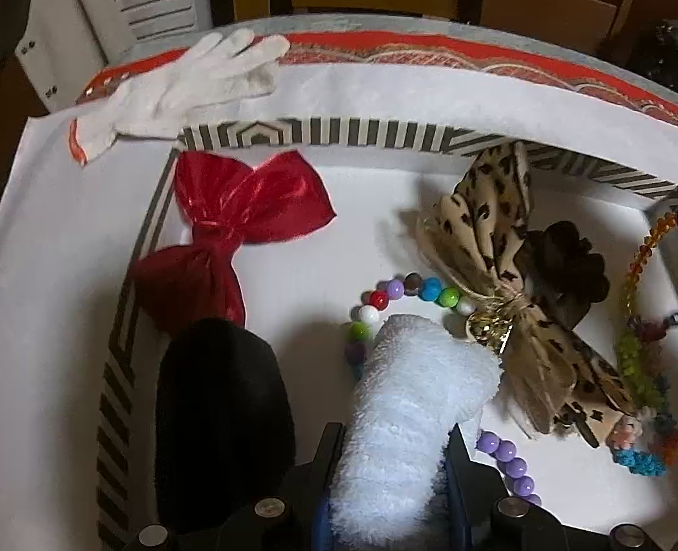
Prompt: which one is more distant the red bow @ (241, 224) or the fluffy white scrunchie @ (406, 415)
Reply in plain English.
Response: Comparing the red bow @ (241, 224) with the fluffy white scrunchie @ (406, 415), the object at greater depth is the red bow.

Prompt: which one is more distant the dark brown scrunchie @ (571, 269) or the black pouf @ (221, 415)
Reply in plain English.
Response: Comparing the dark brown scrunchie @ (571, 269) with the black pouf @ (221, 415), the object at greater depth is the dark brown scrunchie.

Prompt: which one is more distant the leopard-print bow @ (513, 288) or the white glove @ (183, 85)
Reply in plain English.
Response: Comparing the leopard-print bow @ (513, 288) with the white glove @ (183, 85), the object at greater depth is the white glove.

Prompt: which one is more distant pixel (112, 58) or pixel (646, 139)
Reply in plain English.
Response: Comparing pixel (112, 58) with pixel (646, 139), the object at greater depth is pixel (112, 58).

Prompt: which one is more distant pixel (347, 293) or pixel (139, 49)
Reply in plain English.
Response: Comparing pixel (347, 293) with pixel (139, 49), the object at greater depth is pixel (139, 49).

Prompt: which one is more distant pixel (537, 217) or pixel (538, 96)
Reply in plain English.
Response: Comparing pixel (537, 217) with pixel (538, 96), the object at greater depth is pixel (538, 96).

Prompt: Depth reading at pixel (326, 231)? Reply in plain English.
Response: The distance from the camera to pixel (326, 231) is 201 mm.

